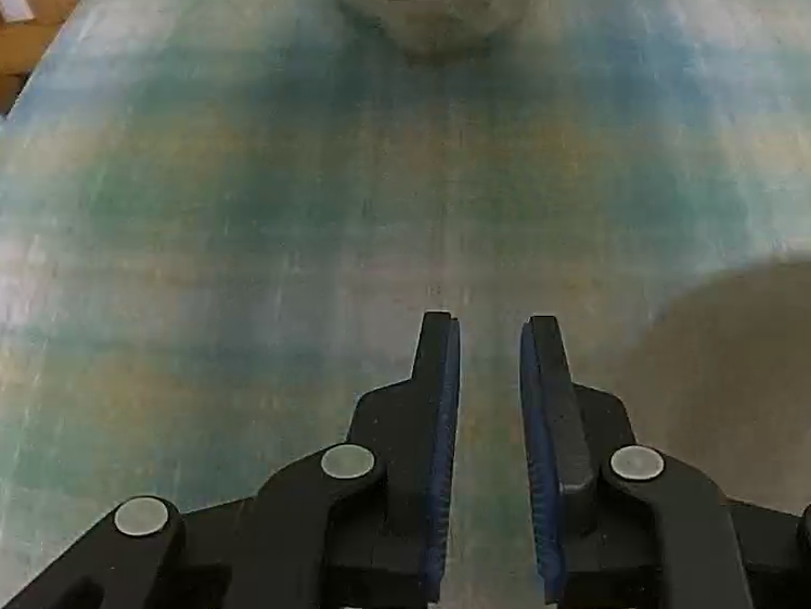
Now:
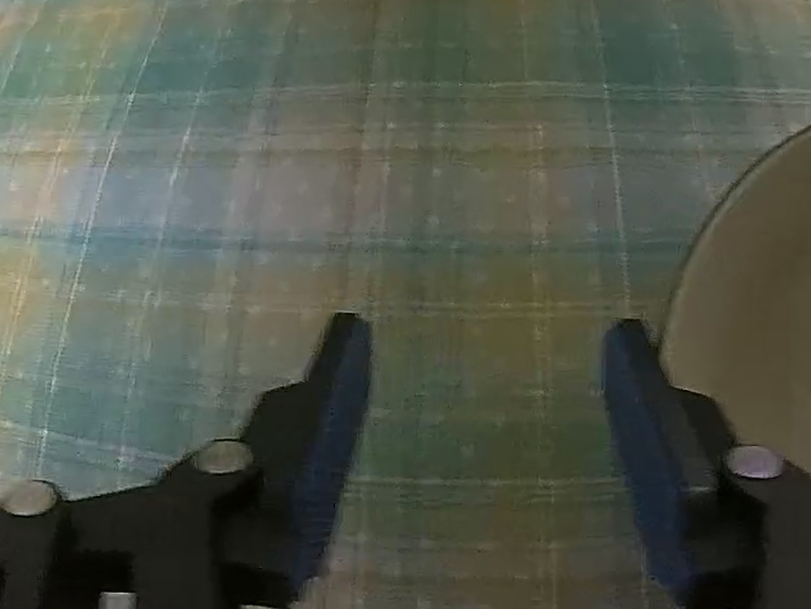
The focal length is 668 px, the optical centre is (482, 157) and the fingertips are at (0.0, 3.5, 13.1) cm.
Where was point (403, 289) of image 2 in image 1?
[489, 396]
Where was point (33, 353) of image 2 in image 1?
[152, 451]
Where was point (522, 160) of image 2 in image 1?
[575, 292]
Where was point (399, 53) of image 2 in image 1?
[468, 199]
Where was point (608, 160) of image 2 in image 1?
[642, 291]
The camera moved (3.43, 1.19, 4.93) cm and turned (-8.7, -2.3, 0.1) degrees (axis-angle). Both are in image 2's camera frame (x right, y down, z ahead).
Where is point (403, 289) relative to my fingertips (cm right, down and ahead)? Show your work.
Match in image 1: (489, 396)
Lens distortion: small
Corrected for the turn = (489, 396) rotated by (8.7, 2.3, -0.1) degrees = (515, 287)
Parallax in x = 515 - 403 = 112 px
Pixels from centre = 515 - 482 = 33 px
Depth = (focal length * move right - pixels from centre * move ahead) / parallax = (668 * 3.43 - 33 * 4.93) / 112 = (2291.24 - 162.69) / 112 = 2128.55 / 112 = 19.0 cm
Right of the camera = (x - centre x) * depth / focal length = (403 - 482) * 19.0 / 668 = -2.2 cm
Down from the camera = (y - centre y) * depth / focal length = (289 - 157) * 19.0 / 668 = 3.8 cm
From the fingertips = (right, down, depth) - fingertips = (-2.2, 3.8, 19.0) - (0.0, 3.5, 13.1) = (-2.2, 0.3, 5.9) cm
Would closing now pinch that exact spot? no
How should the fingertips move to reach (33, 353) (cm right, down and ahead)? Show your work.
Match in image 1: (152, 451)
Lens distortion: too large to triangulate
Depth by eye: about 17.3 cm
Right of the camera: about -14.5 cm
Down from the camera: about 6.3 cm
From the fingertips = (right, down, depth) - fingertips = (-14.5, 6.3, 17.3) - (0.0, 3.5, 13.1) = (-14.5, 2.8, 4.2) cm
Would closing now pinch that exact spot? no
